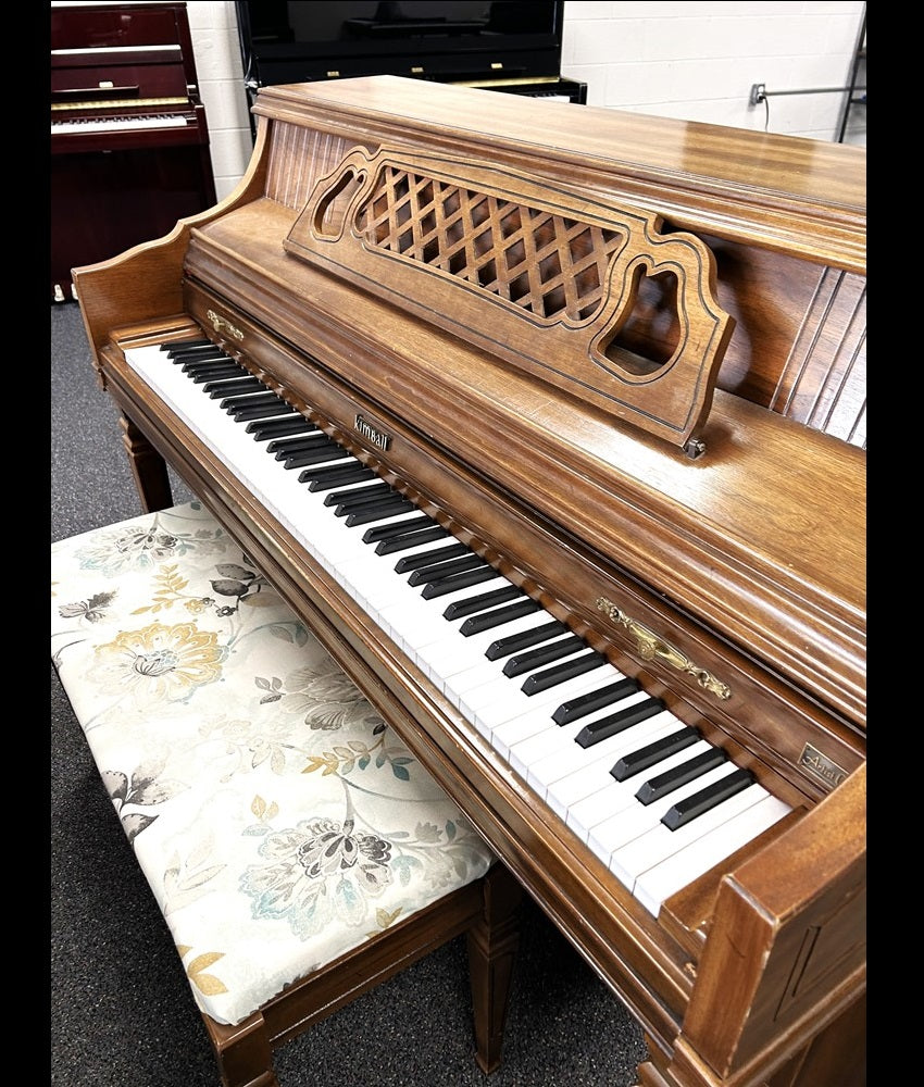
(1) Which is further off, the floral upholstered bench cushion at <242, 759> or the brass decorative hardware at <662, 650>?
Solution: The floral upholstered bench cushion
